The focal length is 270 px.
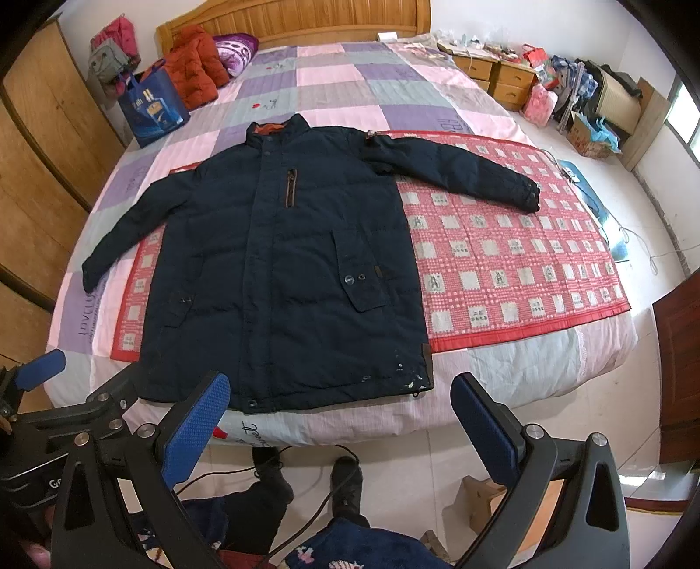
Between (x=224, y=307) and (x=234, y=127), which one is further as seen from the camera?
(x=234, y=127)

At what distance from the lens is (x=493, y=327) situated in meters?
0.452

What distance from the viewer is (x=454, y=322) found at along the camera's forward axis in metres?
0.463

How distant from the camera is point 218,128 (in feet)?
2.727

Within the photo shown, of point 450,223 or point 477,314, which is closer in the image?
point 477,314

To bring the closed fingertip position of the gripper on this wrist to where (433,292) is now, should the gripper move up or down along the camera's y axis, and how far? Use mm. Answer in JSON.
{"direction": "up", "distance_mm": 48}

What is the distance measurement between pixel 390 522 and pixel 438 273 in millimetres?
844

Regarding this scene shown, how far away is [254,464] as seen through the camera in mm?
804

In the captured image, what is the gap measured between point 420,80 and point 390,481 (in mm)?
1684

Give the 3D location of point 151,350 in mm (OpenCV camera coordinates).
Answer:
(-400, 112, 457)

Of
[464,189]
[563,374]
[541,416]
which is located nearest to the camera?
[563,374]

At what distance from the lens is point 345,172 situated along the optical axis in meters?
0.620

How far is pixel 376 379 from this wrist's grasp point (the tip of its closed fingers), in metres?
0.293

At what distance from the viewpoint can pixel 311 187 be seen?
0.601m

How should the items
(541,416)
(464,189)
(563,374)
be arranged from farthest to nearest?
1. (541,416)
2. (464,189)
3. (563,374)

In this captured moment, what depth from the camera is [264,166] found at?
25.53 inches

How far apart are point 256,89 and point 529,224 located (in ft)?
4.217

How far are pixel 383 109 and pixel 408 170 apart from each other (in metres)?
0.423

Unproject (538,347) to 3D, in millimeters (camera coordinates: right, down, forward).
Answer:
(402, 101, 425)

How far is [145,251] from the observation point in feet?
1.938

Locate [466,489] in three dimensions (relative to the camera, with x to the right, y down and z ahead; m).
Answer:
(0.445, 0.675, 0.682)

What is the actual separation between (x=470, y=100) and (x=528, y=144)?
35.2 centimetres

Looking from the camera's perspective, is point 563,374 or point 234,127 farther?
point 234,127

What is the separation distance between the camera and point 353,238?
0.527m

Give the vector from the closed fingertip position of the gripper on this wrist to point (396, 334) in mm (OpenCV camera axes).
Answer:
(92, 24, 304)

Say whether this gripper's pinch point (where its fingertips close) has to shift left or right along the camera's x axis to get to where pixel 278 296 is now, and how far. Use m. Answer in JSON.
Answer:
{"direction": "left", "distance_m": 0.115}

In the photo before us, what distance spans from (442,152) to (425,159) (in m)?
0.071
